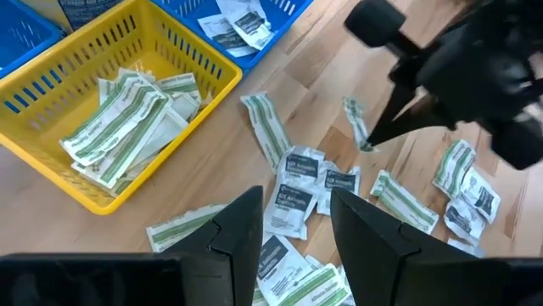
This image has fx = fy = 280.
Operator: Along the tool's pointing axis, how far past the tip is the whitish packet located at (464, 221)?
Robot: 17.7 cm
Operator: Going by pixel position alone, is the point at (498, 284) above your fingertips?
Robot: no
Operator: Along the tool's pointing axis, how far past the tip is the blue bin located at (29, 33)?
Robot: 14.2 cm
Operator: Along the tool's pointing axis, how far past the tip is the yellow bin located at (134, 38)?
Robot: 17.3 cm
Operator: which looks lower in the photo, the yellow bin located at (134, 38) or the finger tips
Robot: the finger tips
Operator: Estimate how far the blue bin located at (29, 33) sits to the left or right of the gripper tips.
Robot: left: 20.7 cm
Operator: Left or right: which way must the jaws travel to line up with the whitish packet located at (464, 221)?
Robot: right
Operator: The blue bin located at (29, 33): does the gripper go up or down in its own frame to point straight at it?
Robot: up
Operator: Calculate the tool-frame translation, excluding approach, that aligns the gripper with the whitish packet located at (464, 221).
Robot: right: 21.2 cm / down: 12.6 cm
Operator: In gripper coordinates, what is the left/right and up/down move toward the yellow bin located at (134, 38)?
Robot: left: 13.8 cm / up: 7.0 cm
